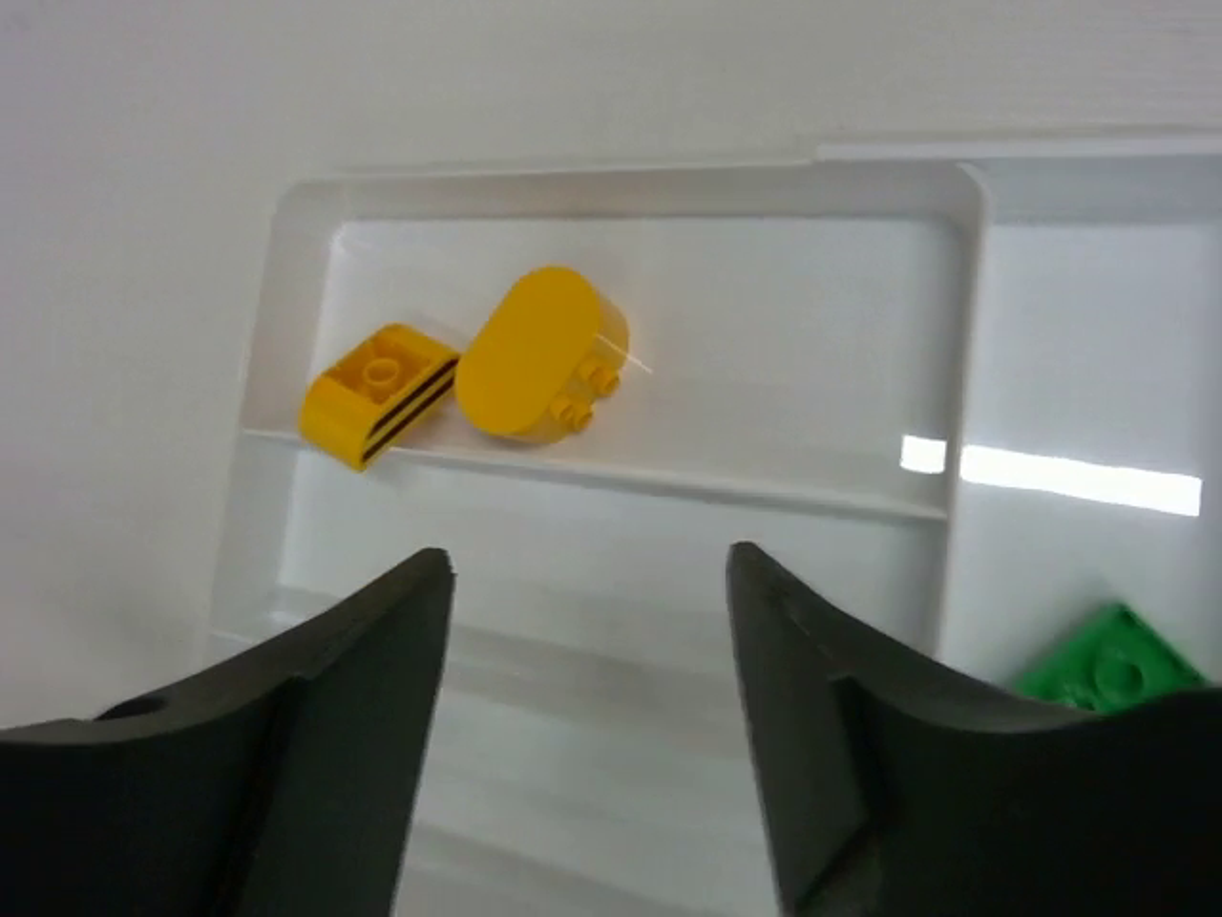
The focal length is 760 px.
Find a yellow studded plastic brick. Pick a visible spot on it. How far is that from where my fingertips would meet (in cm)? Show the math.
Where the fingertips would meet: at (588, 561), depth ≈ 14.9 cm
Yellow studded plastic brick: at (396, 377), depth ≈ 27.2 cm
Forward = object depth − fingertip depth = 27.2 − 14.9 = 12.3 cm
Right of the fingertips ≈ -7.4 cm
Down from the fingertips ≈ -5.0 cm
Total distance = √(forward² + right² + down²) = √(12.3² + (-7.4)² + (-5.0)²) = 15.2 cm
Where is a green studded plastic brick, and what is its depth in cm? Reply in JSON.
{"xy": [1114, 663], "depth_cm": 21.1}
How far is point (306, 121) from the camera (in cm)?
34.5
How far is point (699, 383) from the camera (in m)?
0.268
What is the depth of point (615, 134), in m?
0.292
